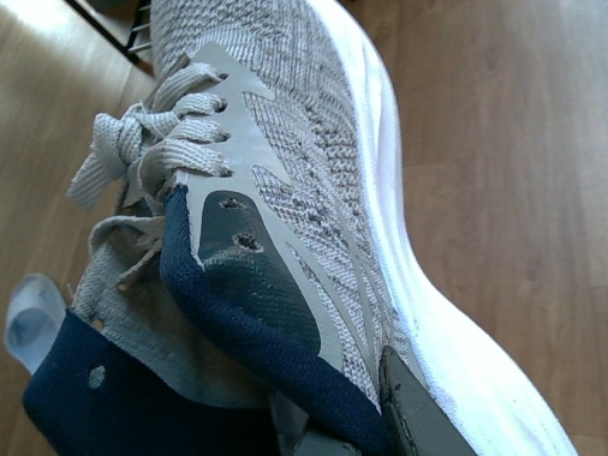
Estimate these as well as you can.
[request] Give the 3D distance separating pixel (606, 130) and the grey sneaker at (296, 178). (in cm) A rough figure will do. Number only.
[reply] 55
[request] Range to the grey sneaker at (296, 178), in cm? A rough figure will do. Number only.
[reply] 11
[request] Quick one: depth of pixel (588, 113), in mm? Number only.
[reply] 549
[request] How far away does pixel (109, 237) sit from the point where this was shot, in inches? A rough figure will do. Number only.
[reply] 5
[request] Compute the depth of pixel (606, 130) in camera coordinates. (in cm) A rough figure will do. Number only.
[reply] 53
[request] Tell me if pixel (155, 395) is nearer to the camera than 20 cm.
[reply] Yes
